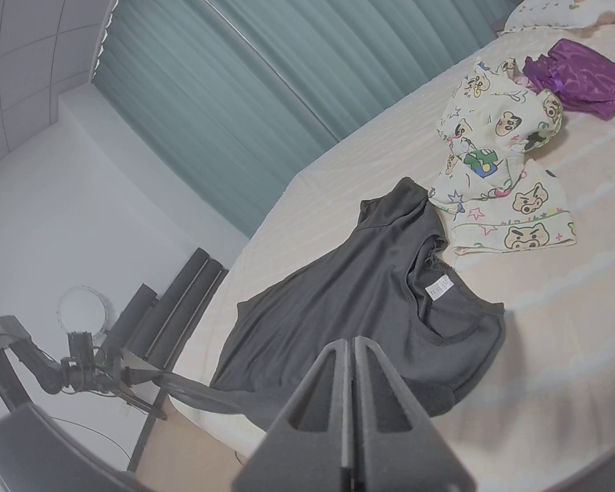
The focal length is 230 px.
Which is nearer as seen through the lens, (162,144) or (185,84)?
(185,84)

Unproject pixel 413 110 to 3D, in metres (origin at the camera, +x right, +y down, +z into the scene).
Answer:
(0.409, -0.535, 0.761)

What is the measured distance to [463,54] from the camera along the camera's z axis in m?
0.943

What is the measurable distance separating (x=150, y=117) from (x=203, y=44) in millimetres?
1057

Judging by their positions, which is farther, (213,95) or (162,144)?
(162,144)

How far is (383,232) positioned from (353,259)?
7.5 centimetres

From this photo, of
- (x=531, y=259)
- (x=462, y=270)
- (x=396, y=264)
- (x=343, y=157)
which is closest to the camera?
(x=531, y=259)

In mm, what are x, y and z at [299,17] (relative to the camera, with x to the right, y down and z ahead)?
(-118, -1459, 1090)

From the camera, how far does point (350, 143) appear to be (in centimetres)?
110.9

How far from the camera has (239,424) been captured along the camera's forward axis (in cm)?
33.3

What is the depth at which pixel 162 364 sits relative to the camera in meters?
1.762

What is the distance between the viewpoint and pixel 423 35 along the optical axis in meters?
0.950

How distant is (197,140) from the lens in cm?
206.0

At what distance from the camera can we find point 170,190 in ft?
7.776

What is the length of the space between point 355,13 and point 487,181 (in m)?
1.522

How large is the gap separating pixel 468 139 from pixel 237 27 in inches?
73.13

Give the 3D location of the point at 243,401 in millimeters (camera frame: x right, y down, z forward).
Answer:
(-114, 259, 352)

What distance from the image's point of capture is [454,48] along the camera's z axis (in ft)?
3.080

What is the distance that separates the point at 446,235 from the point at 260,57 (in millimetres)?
1800

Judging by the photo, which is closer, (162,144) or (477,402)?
(477,402)

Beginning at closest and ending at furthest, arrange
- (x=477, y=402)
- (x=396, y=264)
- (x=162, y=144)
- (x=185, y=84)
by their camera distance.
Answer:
(x=477, y=402) → (x=396, y=264) → (x=185, y=84) → (x=162, y=144)

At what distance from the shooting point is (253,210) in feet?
8.338

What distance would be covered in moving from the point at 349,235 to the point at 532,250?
1.075 feet
